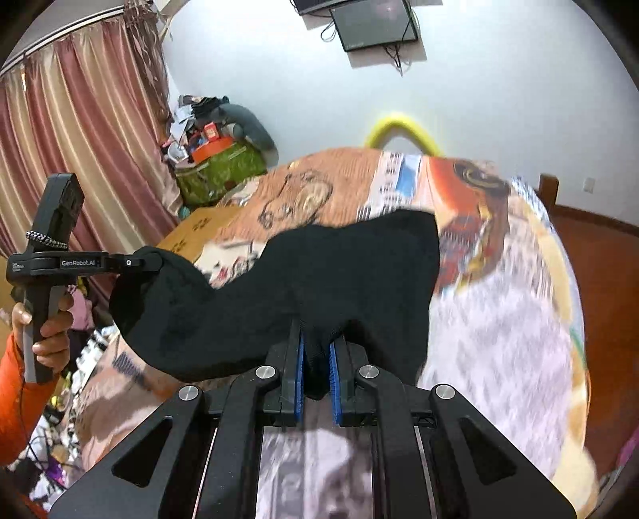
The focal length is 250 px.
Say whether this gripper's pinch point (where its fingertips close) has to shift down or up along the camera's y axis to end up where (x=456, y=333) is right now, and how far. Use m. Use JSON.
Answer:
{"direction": "down", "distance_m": 0.032}

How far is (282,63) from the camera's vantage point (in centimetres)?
112.3

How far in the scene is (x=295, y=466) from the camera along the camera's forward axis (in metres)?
0.161

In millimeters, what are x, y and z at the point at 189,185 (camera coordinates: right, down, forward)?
(-906, -602, 1607)

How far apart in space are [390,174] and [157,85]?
6.852ft

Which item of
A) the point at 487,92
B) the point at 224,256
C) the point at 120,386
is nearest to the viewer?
the point at 120,386

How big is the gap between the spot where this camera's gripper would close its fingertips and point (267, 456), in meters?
0.148

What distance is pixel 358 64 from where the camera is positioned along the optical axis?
3.207ft

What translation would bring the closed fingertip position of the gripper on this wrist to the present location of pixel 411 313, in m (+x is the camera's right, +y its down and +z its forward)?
(0.098, 0.010, 0.099)

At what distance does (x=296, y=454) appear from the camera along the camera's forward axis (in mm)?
169

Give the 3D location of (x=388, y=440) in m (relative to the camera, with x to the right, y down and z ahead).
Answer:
(0.020, 0.045, 0.049)

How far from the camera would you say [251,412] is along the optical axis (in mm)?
61

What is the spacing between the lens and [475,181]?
1.460ft

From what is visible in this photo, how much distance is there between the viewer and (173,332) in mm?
201

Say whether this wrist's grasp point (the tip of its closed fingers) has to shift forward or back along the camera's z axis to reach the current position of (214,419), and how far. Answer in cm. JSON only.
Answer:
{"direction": "back", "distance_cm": 6.6}

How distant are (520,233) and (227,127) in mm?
1665

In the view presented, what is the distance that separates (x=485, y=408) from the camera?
143 mm

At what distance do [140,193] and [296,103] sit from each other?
1.235 m

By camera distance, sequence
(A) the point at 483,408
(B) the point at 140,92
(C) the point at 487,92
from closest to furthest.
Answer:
(A) the point at 483,408
(C) the point at 487,92
(B) the point at 140,92

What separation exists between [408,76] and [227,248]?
1.206m

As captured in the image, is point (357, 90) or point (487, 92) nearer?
point (487, 92)

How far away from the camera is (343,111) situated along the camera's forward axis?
1.231 meters

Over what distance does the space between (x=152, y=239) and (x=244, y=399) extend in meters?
1.837

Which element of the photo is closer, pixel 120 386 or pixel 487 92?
pixel 120 386

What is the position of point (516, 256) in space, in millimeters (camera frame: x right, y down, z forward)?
(290, -13, 259)

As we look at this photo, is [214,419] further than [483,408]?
No

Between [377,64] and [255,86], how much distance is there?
82.8cm
